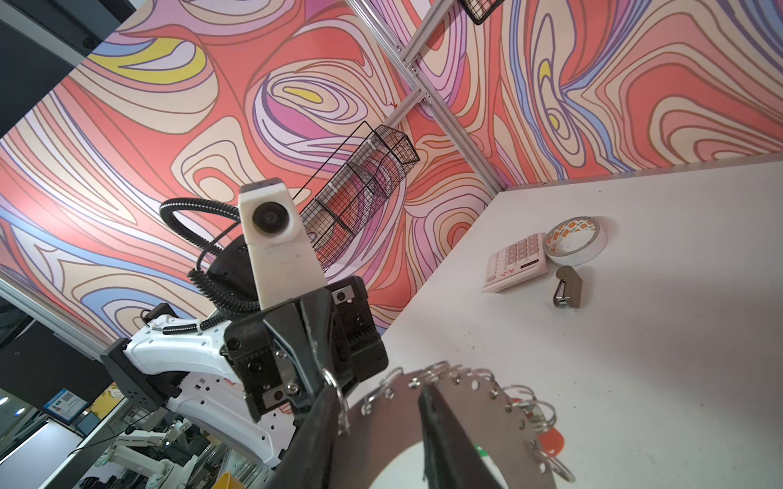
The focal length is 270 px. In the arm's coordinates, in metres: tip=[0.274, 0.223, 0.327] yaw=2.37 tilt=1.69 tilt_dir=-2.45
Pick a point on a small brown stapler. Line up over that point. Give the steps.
Small brown stapler: at (568, 287)
Where the gripper would land: (394, 419)
Offset right in the image ≈ 0.146 m
Offset up in the image ≈ 0.297 m
Image right, in the arm's axes = (cos(yaw), sin(yaw)) = (cos(2.37), sin(2.37)) = (-0.717, 0.697)
Image up, in the arm's axes = (-sin(yaw), cos(yaw)) = (-0.697, -0.717)
Move = offset right * image right + offset up * image up = 0.146 * (-0.717, 0.697) + 0.297 * (-0.697, -0.717) = (-0.312, -0.111) m
Target = tip + move = (0.274, 0.223) + (-0.312, -0.111) = (-0.038, 0.112) m
Distance to move = sqrt((-0.312)^2 + (-0.111)^2) = 0.331 m
Lined up before moving (within 0.02 m)? 0.331 >= 0.02, so no
